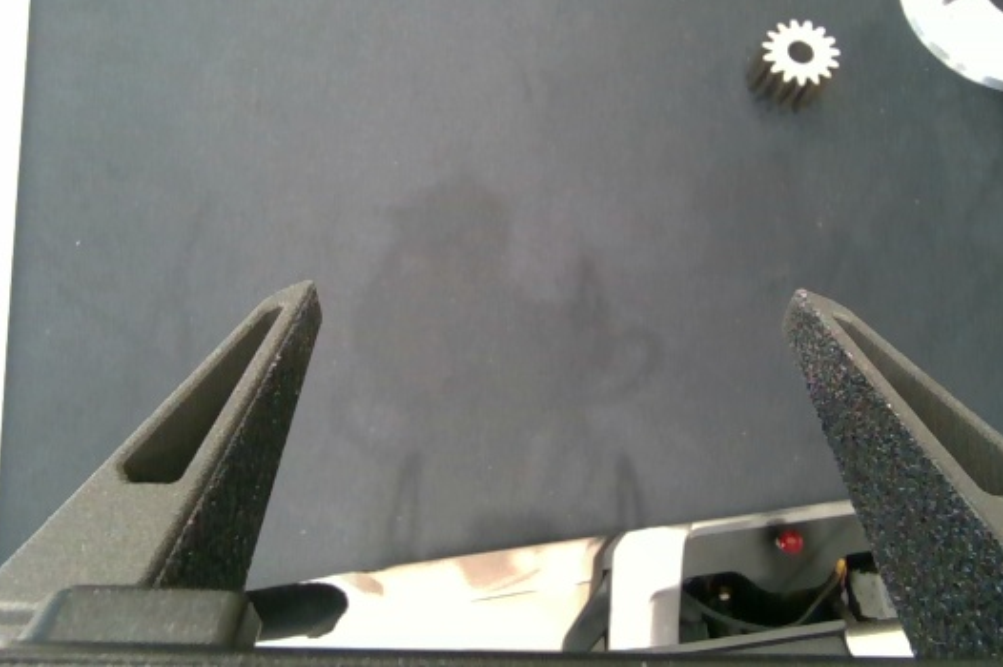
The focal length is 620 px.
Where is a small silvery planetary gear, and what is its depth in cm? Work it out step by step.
Location: (796, 63)
Opposite edges: (764, 46), (826, 79)
Apparent size = √((826 − 764)² + (79 − 46)²) = 70 px
True size ≈ 3.9 cm
Depth = focal length × true size ÷ apparent size = 620 × 3.9 ÷ 70 = 34.5 cm
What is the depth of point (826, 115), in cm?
36.0
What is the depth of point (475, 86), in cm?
36.4
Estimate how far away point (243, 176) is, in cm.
34.9
